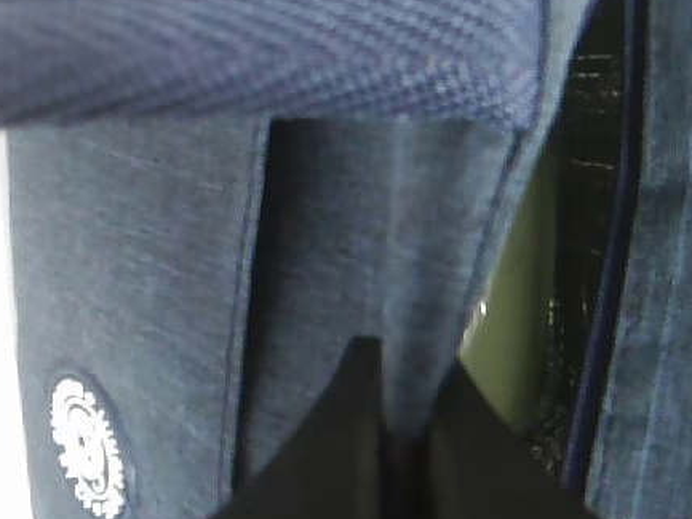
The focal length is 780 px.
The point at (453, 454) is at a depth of 86 millimeters.
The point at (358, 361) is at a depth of 110 millimeters.
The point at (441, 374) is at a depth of 103 millimeters.
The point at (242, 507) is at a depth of 75 millimeters.
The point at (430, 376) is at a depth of 103 millimeters.
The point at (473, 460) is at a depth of 84 millimeters.
